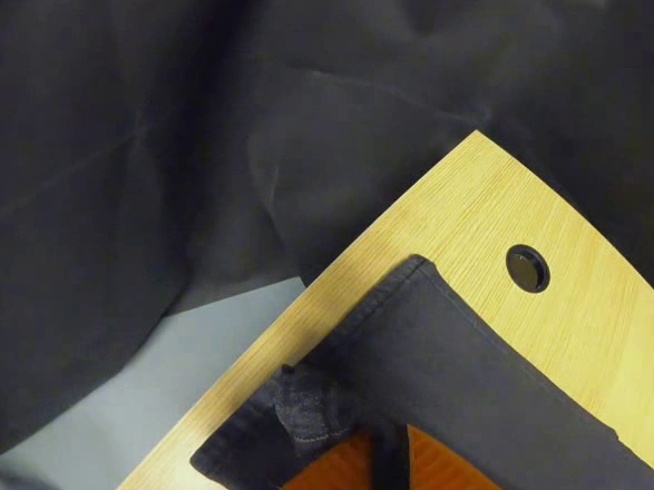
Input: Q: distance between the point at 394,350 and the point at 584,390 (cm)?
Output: ~21.0 centimetres
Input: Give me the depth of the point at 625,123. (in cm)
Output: ~30.1 centimetres
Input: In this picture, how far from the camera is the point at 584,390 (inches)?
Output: ~10.0 inches
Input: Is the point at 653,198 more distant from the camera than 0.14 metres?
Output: yes
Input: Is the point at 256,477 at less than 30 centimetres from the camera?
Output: yes
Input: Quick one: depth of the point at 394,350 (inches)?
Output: ~10.0 inches
